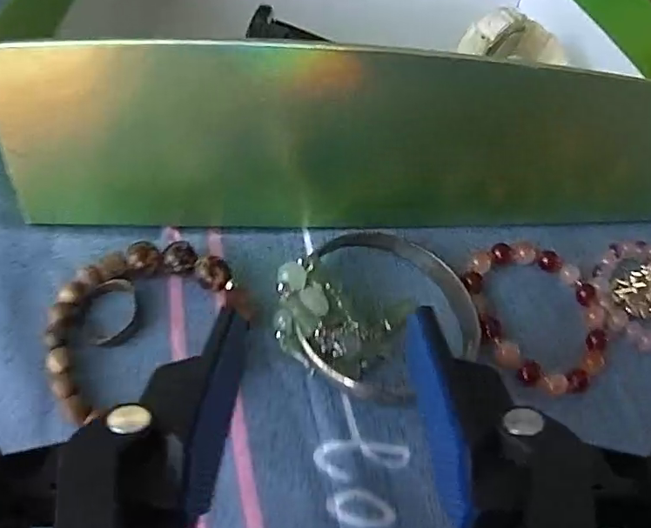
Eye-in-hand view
Relative to the camera, the spot at pixel (x=455, y=413) sits at a depth of 8.6 centimetres.
In the comparison between the spot at pixel (x=610, y=162) and the spot at pixel (x=387, y=514), the closer to the camera is the spot at pixel (x=387, y=514).
The estimated depth of the spot at pixel (x=411, y=151) from the camera is 16.0 centimetres.
The spot at pixel (x=75, y=101) has a depth from the camera of 12.8 centimetres.
The spot at pixel (x=567, y=306) lies at roughly 18.1 centimetres from the camera.
